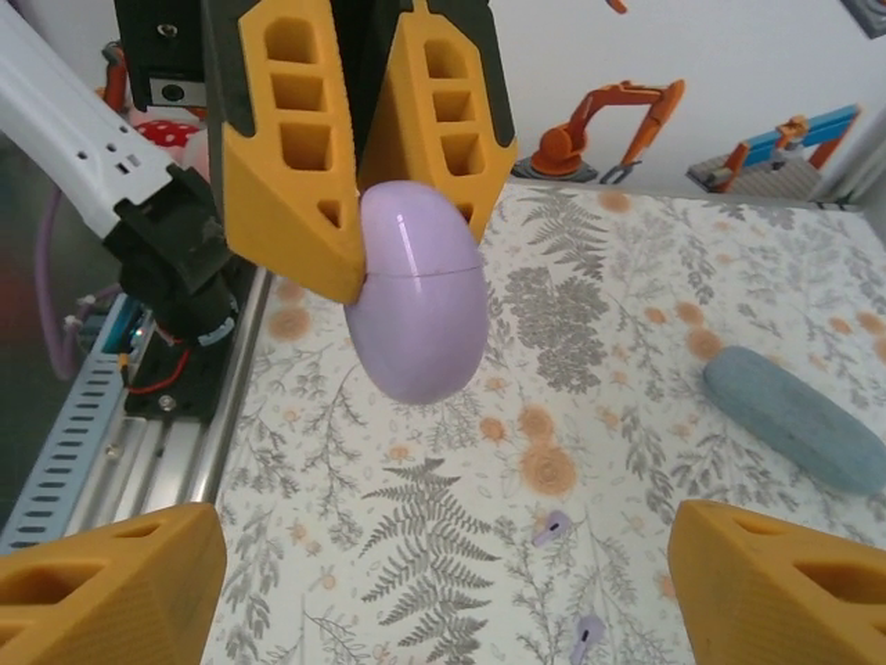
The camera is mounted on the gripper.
gripper translation to the case: Left 0.006 m, up 0.032 m and forward 0.027 m.
